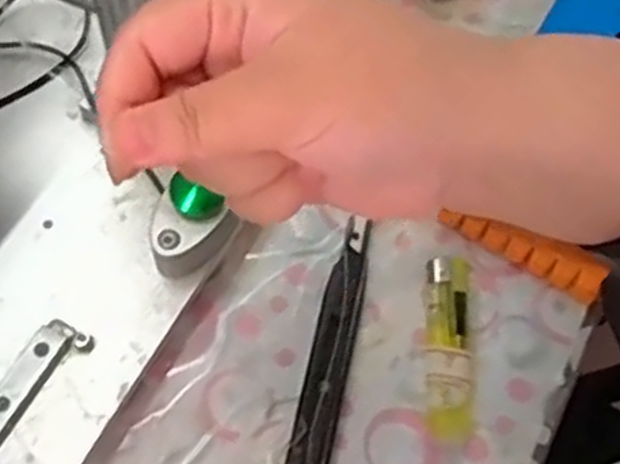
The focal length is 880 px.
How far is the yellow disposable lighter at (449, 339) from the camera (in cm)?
38.5
